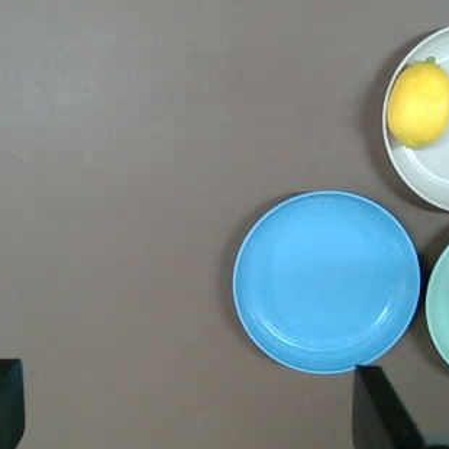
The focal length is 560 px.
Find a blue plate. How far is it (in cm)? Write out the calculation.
Pixel: (328, 268)
Edges: (233, 282), (419, 282)
Span in the image = 419 - 233 = 186 px
True span ≈ 19.7 cm
Distance = focal length * true span / span in the image = 560 * 19.7 / 186 = 59.3 cm
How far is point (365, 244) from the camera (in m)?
0.61
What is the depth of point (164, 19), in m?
0.59
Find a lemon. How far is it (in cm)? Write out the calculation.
Pixel: (420, 100)
Edges: (420, 63), (420, 147)
Span in the image = 147 - 63 = 84 px
True span ≈ 8.3 cm
Distance = focal length * true span / span in the image = 560 * 8.3 / 84 = 55.3 cm
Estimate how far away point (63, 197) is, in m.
0.61
